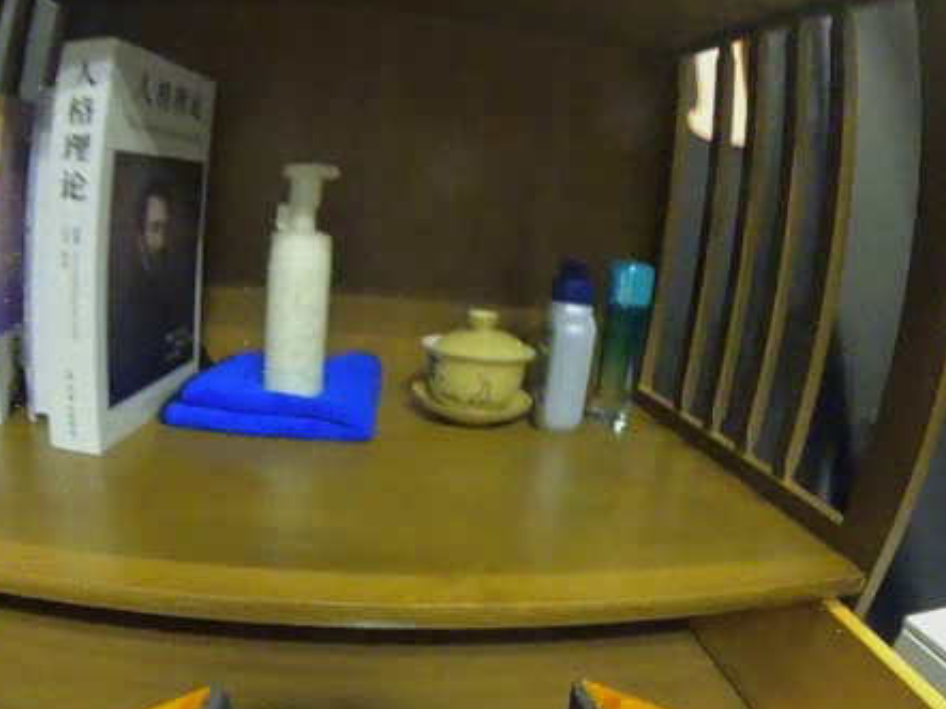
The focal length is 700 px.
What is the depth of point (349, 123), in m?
0.544
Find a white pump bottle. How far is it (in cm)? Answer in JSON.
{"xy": [300, 258], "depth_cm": 47.3}
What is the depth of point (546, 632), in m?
0.421
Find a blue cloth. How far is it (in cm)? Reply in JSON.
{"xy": [223, 401], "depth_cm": 44.8}
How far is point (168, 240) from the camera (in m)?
0.445
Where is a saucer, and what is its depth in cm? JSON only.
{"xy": [452, 412], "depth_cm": 49.5}
